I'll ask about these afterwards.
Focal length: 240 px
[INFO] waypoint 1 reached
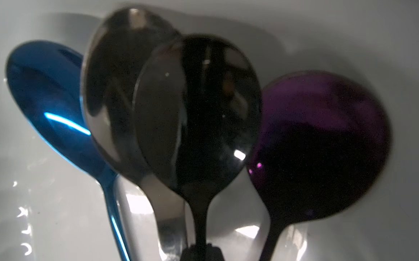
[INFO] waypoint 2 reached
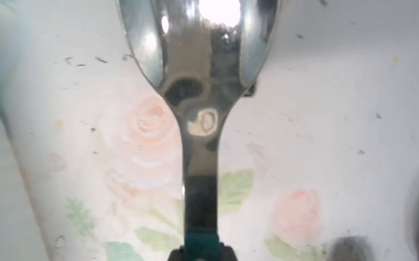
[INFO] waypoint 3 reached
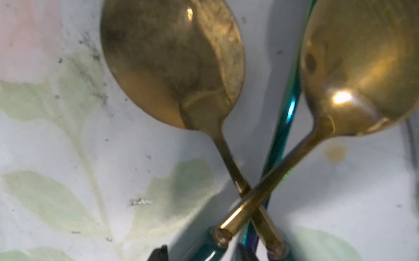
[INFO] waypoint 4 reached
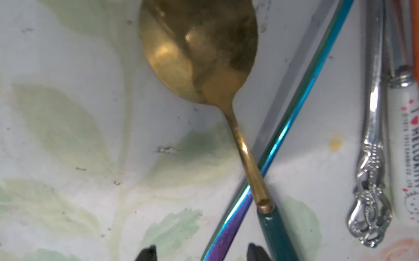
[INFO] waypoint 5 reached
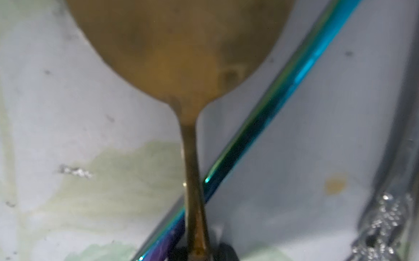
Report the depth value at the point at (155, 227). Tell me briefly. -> Approximately 8.6 centimeters.
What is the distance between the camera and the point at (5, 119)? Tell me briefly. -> The camera is 6.0 centimeters from the point at (5, 119).
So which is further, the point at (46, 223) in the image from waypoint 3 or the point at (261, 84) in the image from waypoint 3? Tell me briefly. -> The point at (46, 223) in the image from waypoint 3 is more distant.
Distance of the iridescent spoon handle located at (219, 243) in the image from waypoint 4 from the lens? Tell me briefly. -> 13.7 centimeters from the camera.
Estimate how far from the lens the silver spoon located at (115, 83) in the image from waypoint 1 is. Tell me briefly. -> I'd say 7.2 centimeters.
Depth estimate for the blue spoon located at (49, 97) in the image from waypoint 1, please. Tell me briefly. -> Somewhere near 7.9 centimeters.
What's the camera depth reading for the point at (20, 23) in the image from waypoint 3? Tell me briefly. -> That's 7.9 centimeters.
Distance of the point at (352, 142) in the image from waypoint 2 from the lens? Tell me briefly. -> It's 21.8 centimeters away.
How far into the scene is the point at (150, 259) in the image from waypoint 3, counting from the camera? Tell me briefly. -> 8.7 centimeters from the camera.
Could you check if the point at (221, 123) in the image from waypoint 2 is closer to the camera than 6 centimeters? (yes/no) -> no
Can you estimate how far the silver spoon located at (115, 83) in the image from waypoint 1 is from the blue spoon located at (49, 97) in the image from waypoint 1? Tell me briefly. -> About 2.7 centimeters apart.
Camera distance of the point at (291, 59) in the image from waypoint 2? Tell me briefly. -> The camera is 21.2 centimeters from the point at (291, 59) in the image from waypoint 2.
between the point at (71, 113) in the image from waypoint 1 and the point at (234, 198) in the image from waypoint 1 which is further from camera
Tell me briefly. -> It's the point at (234, 198) in the image from waypoint 1.
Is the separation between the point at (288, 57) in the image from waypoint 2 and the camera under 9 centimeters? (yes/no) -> no
